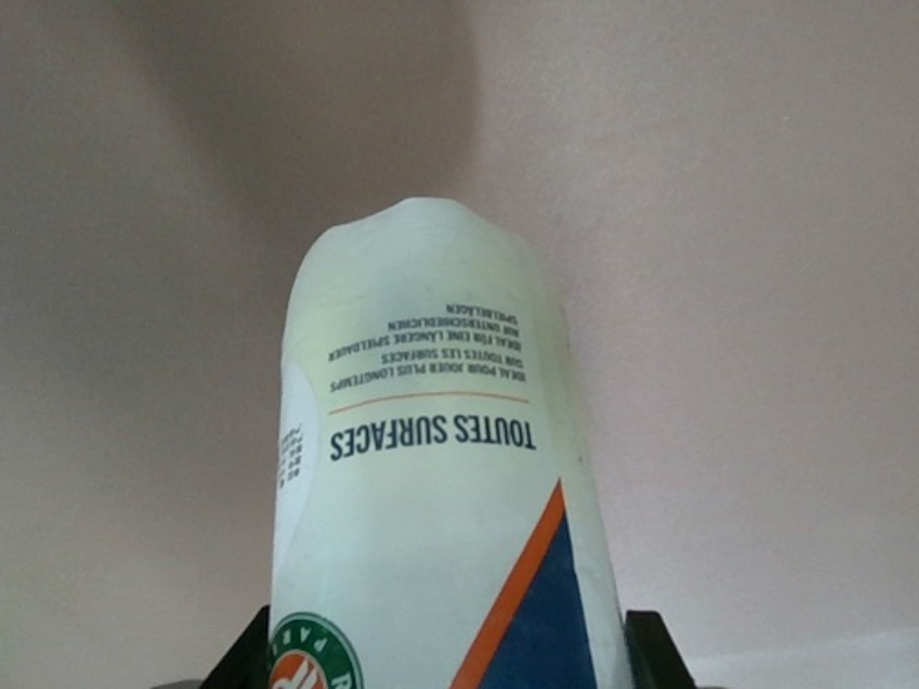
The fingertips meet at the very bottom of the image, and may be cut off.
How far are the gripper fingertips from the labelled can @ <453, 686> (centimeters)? About 5.8 centimeters straight-line.
